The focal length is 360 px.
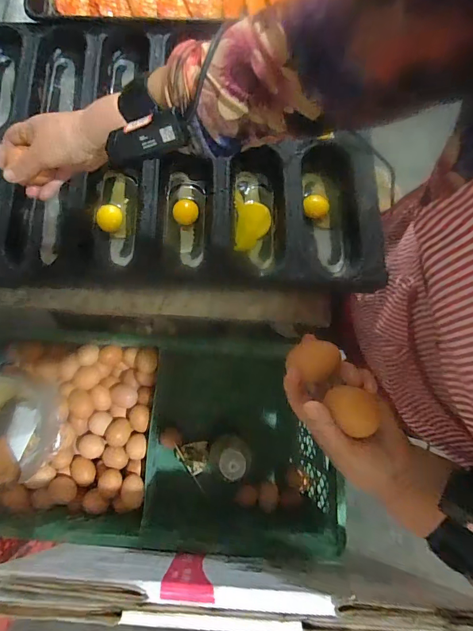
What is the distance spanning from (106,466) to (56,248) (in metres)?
0.421

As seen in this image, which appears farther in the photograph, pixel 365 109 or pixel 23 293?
pixel 23 293

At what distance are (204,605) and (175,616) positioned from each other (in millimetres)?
31

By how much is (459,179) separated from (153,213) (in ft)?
1.122

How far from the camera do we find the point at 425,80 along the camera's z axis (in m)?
0.230

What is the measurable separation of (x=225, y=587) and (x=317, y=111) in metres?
0.450

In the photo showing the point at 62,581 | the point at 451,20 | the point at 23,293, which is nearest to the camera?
the point at 451,20

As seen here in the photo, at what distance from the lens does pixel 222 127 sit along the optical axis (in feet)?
1.006

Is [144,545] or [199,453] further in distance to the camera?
[199,453]

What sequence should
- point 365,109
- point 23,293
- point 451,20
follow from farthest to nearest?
point 23,293 → point 365,109 → point 451,20

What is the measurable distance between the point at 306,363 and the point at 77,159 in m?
0.312

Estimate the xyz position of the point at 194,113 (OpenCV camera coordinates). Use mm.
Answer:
(-37, -176, 295)

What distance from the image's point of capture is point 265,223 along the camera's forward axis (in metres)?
0.498

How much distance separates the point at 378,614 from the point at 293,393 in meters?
0.221

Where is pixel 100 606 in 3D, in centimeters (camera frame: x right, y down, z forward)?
(-13.4, 27.7, 37.4)

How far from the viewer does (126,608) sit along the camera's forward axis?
1.233ft

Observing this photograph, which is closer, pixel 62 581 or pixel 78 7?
pixel 62 581

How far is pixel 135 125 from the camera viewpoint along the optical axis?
0.958ft

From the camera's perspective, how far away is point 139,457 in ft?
2.220

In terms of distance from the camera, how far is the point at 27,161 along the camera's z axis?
13.57 inches

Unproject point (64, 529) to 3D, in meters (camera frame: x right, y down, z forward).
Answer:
(-0.284, 0.344, 0.611)

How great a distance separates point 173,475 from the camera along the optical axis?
0.766m

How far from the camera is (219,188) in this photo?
0.463 m
